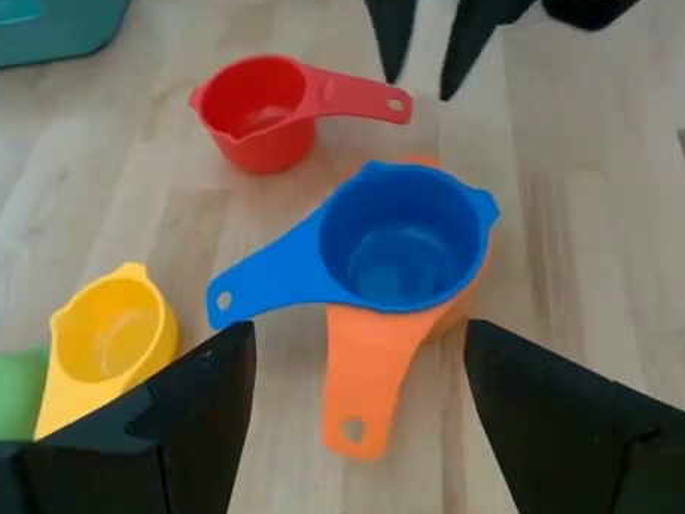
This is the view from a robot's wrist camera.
Working rightmost-first in the camera view, which should be grasped before the other, the red cup located at (262, 99) or the blue plastic measuring cup located at (381, 254)?
[A] the red cup
[B] the blue plastic measuring cup
[B]
If the red cup located at (262, 99) were pushed toward the left edge of the photo, would it get horizontally farther from the blue plastic measuring cup located at (381, 254)?
[A] yes
[B] no
[A]
